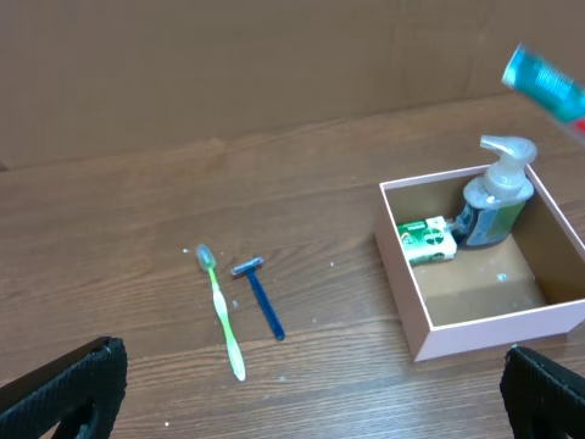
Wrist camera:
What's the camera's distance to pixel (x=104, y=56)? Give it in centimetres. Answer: It's roughly 56.6 cm from the lens.
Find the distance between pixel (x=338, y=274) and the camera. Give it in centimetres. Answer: Roughly 52.0 cm from the viewpoint.
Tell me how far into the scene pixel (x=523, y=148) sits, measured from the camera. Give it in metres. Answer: Maybe 0.395 m.
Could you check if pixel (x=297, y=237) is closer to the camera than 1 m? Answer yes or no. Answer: yes
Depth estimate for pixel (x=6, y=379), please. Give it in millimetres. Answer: About 486 mm.
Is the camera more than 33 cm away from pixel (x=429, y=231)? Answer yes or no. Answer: yes
